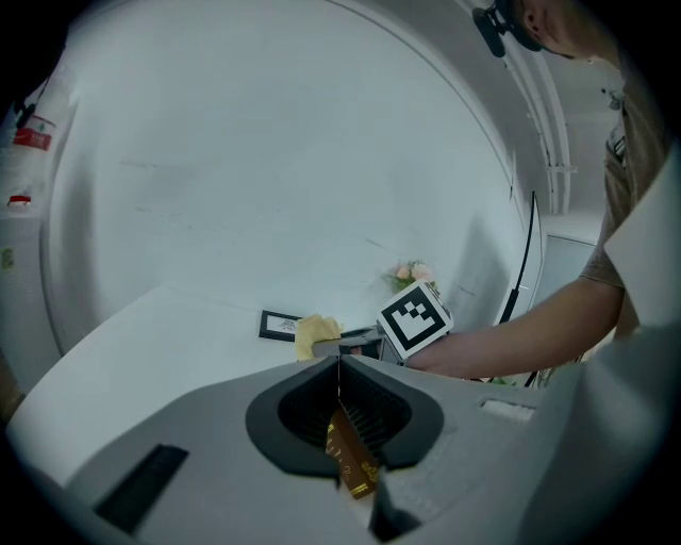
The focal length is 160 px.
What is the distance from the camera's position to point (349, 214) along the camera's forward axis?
1.553 feet

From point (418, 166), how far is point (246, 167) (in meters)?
0.60

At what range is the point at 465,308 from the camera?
0.92m

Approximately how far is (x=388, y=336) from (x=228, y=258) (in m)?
0.42

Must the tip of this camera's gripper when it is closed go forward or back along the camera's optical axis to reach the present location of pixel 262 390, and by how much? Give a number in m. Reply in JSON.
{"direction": "back", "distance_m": 0.054}

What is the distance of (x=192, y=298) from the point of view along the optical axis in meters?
0.34

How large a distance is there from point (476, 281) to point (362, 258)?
0.95 meters

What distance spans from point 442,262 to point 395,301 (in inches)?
26.87

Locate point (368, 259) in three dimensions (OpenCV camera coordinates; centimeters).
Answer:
(9.5, -4.3, 53.5)

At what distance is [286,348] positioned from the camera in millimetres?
338

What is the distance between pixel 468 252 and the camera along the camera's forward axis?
2.578 feet

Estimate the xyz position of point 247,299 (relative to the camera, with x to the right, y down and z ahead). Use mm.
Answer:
(-264, 79, 415)

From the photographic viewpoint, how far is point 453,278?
0.77m

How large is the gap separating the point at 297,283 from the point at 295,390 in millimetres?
416

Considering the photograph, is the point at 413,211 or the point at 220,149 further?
the point at 413,211

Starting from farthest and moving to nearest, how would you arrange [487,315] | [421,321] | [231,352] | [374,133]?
[487,315]
[374,133]
[231,352]
[421,321]

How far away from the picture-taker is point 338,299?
52.7 cm

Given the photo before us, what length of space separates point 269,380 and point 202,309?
409 mm

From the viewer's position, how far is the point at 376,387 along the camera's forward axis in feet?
0.22

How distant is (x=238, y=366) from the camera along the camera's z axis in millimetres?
234

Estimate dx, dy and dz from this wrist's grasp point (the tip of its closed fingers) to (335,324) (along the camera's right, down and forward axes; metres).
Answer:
(-0.016, 0.033, 0.148)

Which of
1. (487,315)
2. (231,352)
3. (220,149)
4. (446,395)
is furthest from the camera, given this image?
(487,315)

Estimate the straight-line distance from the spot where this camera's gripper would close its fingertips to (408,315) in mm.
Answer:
83

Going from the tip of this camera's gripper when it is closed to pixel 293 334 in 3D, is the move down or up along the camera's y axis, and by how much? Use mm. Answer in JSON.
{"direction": "down", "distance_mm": 104}

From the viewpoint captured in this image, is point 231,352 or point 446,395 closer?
point 446,395

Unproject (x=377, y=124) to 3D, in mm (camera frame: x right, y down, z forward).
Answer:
(127, -512, 431)

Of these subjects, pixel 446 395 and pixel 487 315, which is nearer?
pixel 446 395
